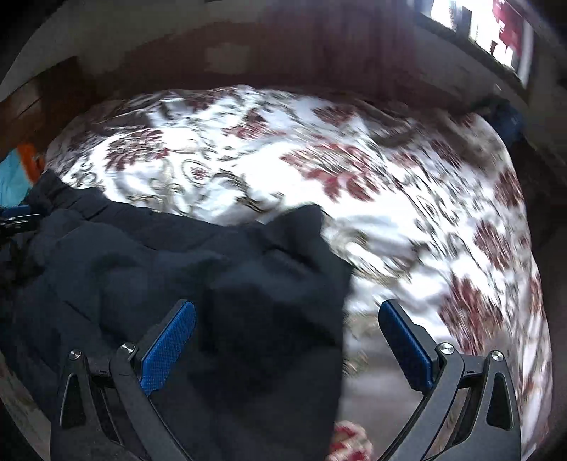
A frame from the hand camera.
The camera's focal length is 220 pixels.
Range to the garment seen at (177, 270)?
About 15.6cm.
How much more distant than pixel (138, 287) is the bedspread seen at (408, 198)?
Looks like 14.5cm.
Not the pixel distance, the real one: how far is the bedspread seen at (408, 198) from the garment seen at (177, 270)?
Straight line: 30.1cm.
Quick one: depth of pixel (186, 327)?
9.9cm or so.
What's the camera's distance to pixel (412, 290)?
The depth is 19.5cm.
